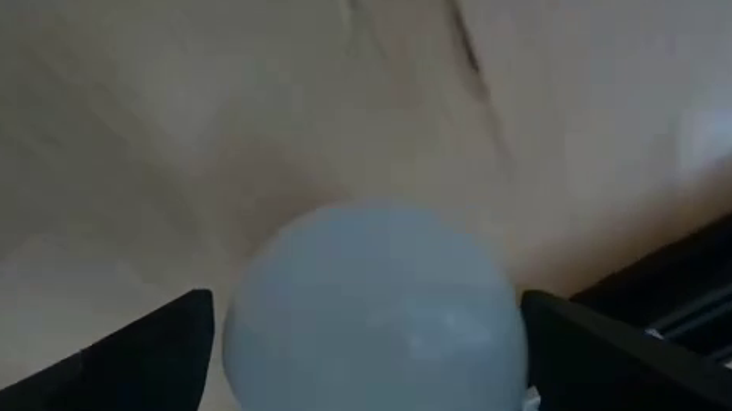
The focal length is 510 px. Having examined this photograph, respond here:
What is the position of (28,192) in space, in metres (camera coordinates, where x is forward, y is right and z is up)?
(0.088, -0.063, 0.003)

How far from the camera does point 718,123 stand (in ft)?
0.463

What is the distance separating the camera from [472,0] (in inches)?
3.71

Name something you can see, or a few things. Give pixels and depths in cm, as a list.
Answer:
- lightbulb (362, 347): 8.5 cm

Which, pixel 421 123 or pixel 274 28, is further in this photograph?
pixel 421 123

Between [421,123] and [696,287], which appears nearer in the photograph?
[421,123]

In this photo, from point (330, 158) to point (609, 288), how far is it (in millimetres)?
114

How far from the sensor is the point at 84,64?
0.256 feet

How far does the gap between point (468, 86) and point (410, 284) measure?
0.044 m

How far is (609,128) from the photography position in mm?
129

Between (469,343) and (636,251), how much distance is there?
106 mm

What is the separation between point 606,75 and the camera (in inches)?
4.60

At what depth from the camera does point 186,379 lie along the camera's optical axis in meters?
0.087

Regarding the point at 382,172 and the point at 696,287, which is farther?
the point at 696,287

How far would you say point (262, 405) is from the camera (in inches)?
3.36

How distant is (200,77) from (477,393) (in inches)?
2.86

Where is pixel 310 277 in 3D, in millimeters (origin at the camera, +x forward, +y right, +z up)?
(89, -10, -13)

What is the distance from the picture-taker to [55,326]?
11.1 cm
